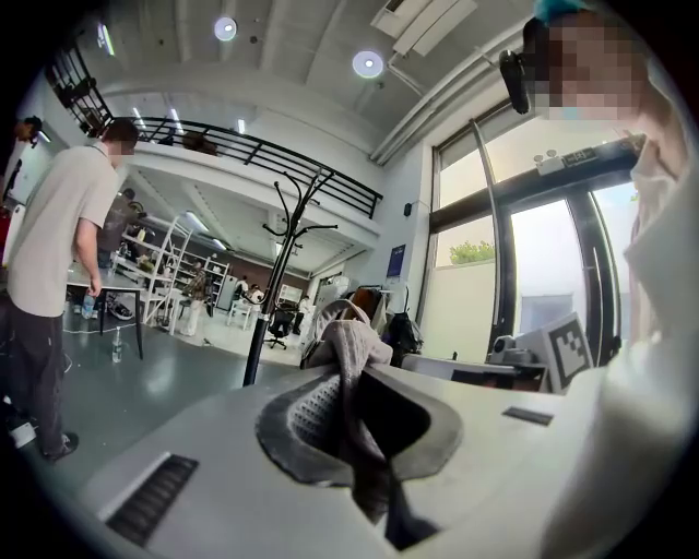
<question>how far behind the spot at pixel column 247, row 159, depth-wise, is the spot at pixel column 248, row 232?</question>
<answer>Close to 1.96 meters.</answer>
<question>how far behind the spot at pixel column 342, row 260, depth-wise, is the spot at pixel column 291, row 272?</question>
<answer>Close to 2.55 meters.</answer>
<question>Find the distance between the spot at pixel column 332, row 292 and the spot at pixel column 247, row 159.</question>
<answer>Straight line: 2.86 meters.</answer>
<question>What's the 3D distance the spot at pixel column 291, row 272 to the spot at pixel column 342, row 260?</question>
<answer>Roughly 3.44 meters.</answer>
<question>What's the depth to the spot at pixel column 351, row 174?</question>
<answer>It's roughly 3.20 meters from the lens.</answer>
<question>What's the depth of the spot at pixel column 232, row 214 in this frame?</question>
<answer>I'd say 3.35 meters.</answer>
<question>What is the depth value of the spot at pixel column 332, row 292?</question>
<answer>I'd say 2.92 meters.</answer>
